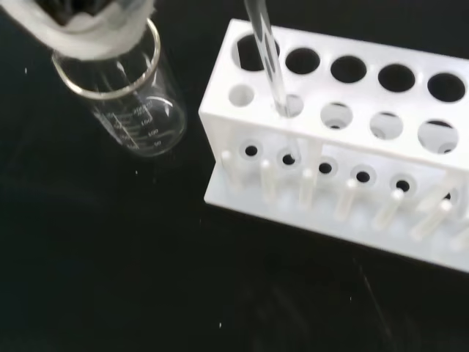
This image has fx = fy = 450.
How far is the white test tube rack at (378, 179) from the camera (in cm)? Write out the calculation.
True size ≈ 13.3 cm
Edge pixels: (326, 234), (360, 42)
Size in pixels = √((360 - 326)² + (234 - 42)²) = 195 px
Depth = focal length · true size / size in pixels = 450 · 13.3 / 195 = 30.7 cm
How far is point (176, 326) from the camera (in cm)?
31.6
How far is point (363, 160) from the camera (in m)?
0.338
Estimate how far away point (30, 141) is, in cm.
38.3
